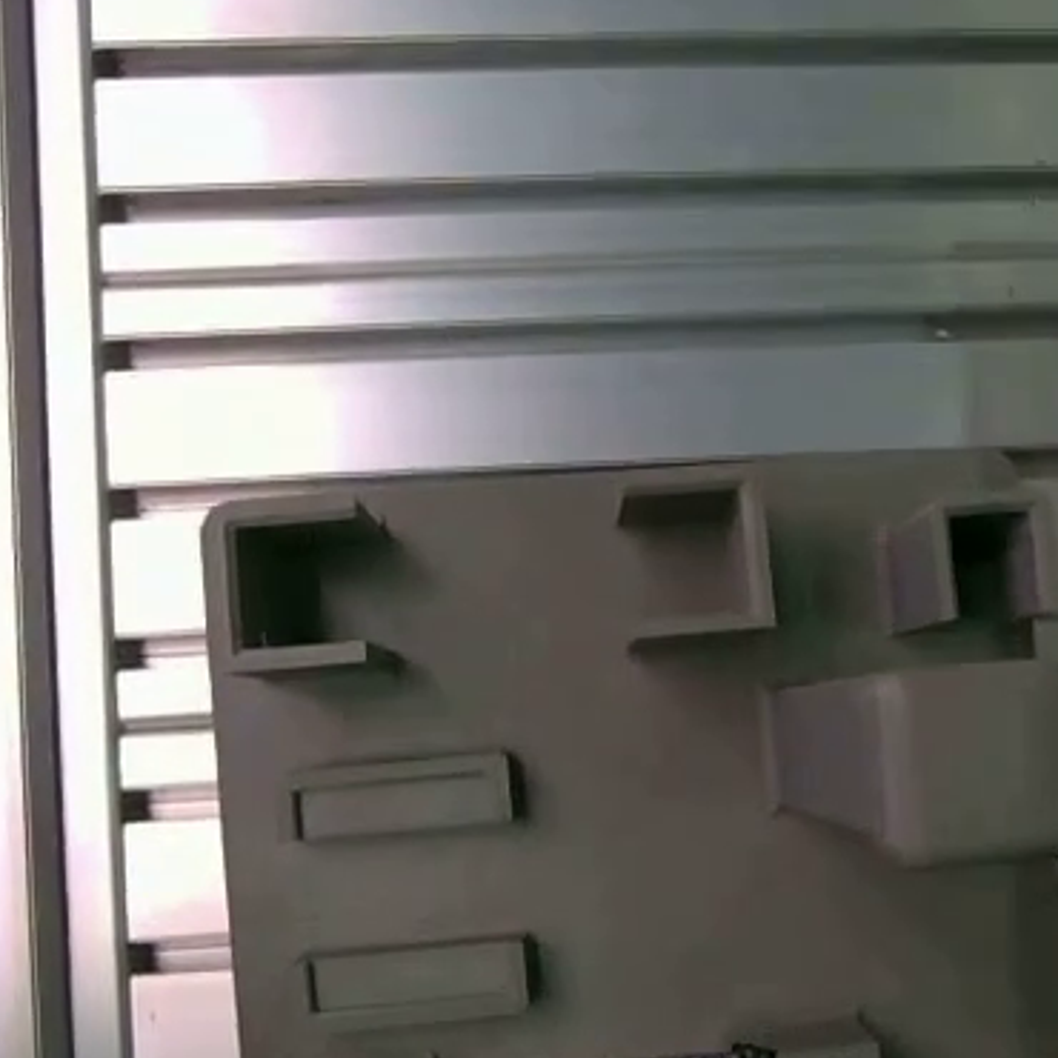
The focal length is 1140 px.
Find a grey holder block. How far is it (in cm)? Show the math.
Position in the image: (947, 764)
Edge pixels: (918, 670), (931, 864)
Size in the image = √((931 − 918)² + (864 − 670)²) = 194 px
Actual size ≈ 2.8 cm
Depth = focal length × actual size / size in the image = 1140 × 2.8 / 194 = 16.5 cm
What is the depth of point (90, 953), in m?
0.29
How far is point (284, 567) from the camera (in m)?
0.29
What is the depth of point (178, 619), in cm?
29.6
